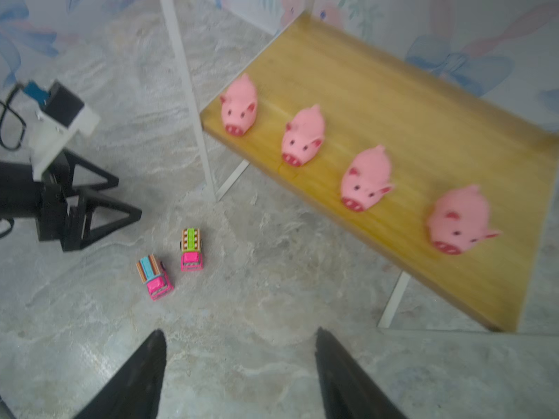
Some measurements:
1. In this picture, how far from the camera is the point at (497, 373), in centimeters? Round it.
34 centimeters
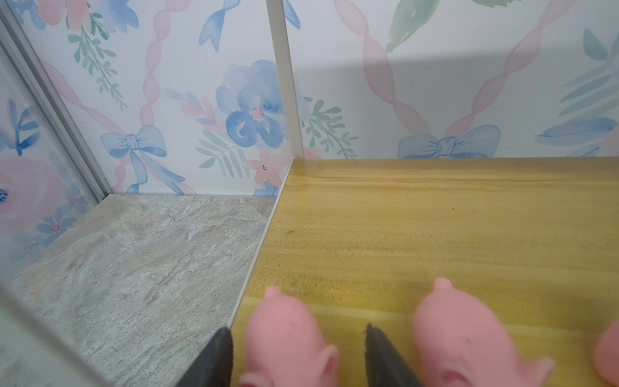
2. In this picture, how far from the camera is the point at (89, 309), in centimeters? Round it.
33 centimeters
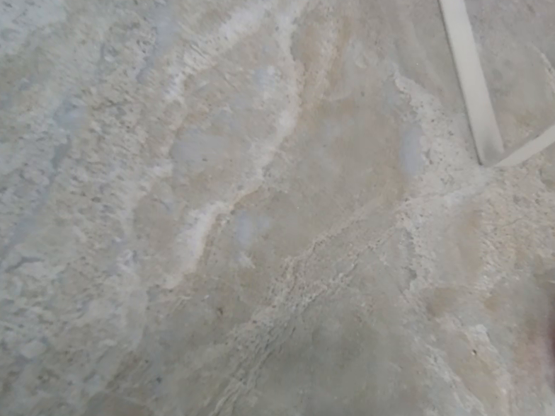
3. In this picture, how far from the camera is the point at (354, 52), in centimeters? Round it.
17 centimeters
